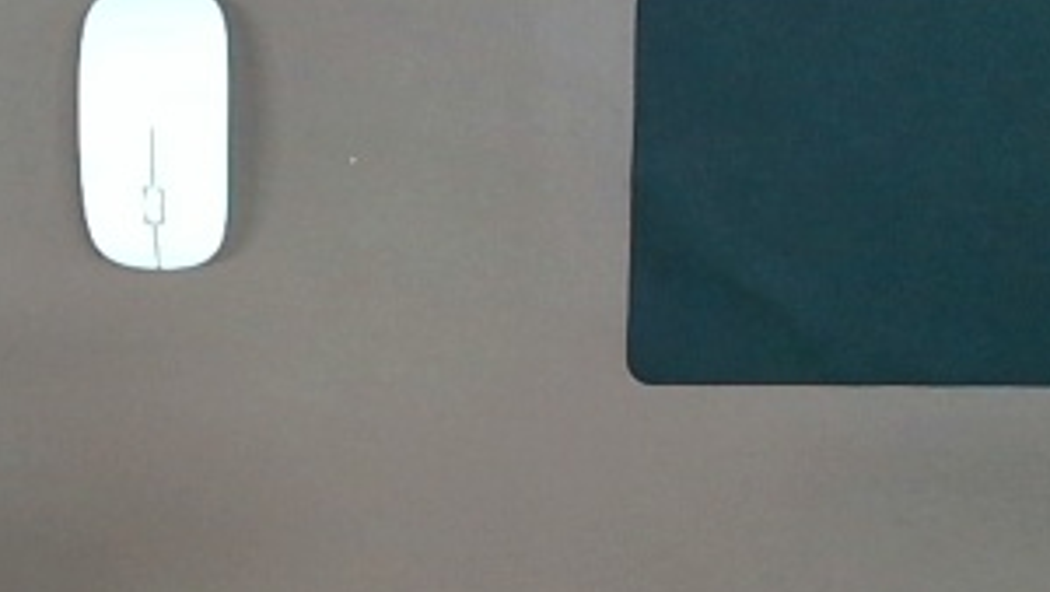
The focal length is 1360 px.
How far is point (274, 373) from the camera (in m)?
0.552
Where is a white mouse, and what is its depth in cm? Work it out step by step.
Location: (155, 36)
Opposite edges: (78, 126), (229, 126)
Apparent size = 229 - 78 = 151 px
Physical size ≈ 5.9 cm
Depth = focal length × physical size / apparent size = 1360 × 5.9 / 151 = 53.1 cm
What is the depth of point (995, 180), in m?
0.536
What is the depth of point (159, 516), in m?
0.562
